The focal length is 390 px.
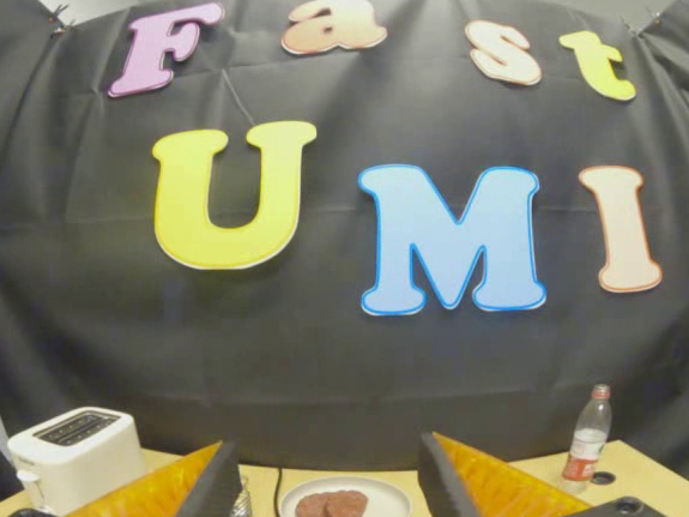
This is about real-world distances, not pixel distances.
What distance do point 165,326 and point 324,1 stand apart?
1.03m

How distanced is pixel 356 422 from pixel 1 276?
91.9 centimetres

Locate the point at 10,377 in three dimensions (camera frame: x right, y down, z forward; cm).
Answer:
(-82.3, 32.3, 63.2)

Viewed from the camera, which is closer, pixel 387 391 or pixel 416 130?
pixel 387 391

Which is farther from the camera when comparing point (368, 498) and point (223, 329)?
point (223, 329)

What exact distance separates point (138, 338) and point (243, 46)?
83.0cm

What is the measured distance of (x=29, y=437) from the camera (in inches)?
14.41

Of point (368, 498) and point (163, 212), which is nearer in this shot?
point (368, 498)

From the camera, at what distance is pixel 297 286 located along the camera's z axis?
70.1 cm

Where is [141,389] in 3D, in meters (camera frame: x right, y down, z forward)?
(-0.416, 0.304, 0.669)

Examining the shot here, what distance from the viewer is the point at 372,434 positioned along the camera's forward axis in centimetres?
65.7

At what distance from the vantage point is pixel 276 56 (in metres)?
0.80

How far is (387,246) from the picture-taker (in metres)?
0.72

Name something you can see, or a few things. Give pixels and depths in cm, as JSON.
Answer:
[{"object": "bottle", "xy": [588, 437], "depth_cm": 47.6}, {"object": "toaster", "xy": [76, 455], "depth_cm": 36.3}, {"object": "plate", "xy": [345, 511], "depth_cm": 47.9}]

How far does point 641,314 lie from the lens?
26.53 inches

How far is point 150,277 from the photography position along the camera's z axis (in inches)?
27.28

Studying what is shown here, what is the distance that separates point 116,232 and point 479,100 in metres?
0.87

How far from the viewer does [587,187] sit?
73.8cm
